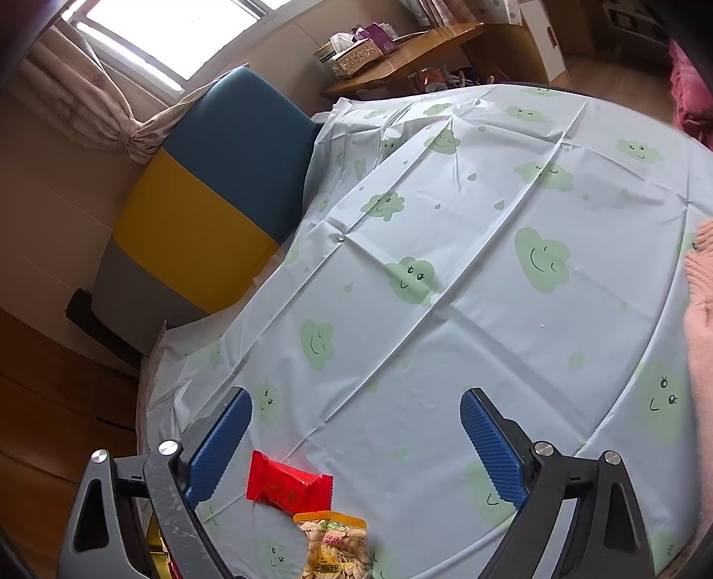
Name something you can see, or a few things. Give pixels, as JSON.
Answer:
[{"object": "seed bag", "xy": [334, 550]}]

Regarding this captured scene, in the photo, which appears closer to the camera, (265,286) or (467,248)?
(467,248)

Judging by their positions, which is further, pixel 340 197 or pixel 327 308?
pixel 340 197

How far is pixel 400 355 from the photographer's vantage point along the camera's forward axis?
22.6 cm

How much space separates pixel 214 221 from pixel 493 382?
2.845ft

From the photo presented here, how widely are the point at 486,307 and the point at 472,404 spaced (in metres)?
0.12

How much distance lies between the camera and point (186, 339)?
73.4cm

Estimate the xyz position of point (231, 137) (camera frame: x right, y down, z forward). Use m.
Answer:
(-0.376, -0.471, 0.689)

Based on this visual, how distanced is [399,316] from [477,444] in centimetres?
16.5

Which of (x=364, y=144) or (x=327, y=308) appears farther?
(x=364, y=144)

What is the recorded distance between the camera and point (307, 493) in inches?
7.48

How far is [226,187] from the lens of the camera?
74.7 cm

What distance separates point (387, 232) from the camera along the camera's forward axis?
1.006 feet

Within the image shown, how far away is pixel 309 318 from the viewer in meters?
0.32

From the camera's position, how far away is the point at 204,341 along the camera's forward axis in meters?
0.71

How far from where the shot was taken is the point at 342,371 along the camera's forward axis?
0.834 ft

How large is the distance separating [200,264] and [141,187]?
0.36 meters

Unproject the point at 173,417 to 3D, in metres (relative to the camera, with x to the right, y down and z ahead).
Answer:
(-0.376, 0.253, 0.428)
